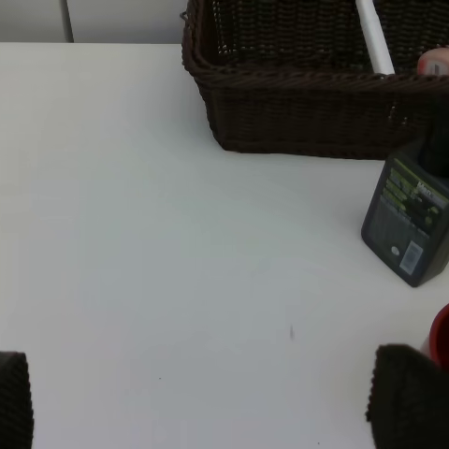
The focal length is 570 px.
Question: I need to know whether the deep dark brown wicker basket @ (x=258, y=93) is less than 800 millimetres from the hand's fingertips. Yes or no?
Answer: yes

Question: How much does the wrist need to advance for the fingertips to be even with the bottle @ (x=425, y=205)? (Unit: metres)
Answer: 0.255 metres

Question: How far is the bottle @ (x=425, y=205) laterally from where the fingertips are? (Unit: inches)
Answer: 6.2 inches to the right

